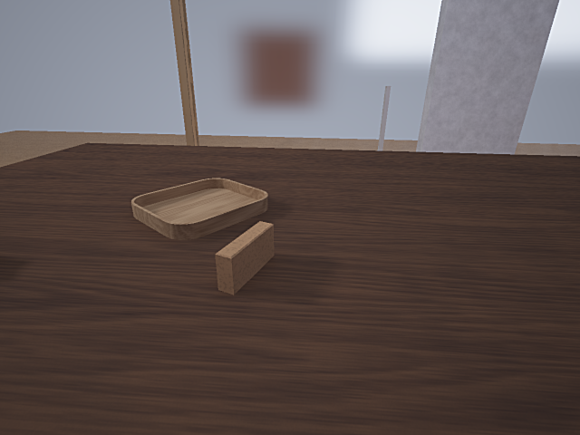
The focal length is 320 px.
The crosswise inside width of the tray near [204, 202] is 0.093 m.
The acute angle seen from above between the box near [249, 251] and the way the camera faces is 25°.
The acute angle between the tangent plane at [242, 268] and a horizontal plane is 90°.
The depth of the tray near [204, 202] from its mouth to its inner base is 0.012 m.
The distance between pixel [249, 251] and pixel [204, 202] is 0.151 m.
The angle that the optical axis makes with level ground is 23°.
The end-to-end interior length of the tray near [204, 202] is 0.106 m.
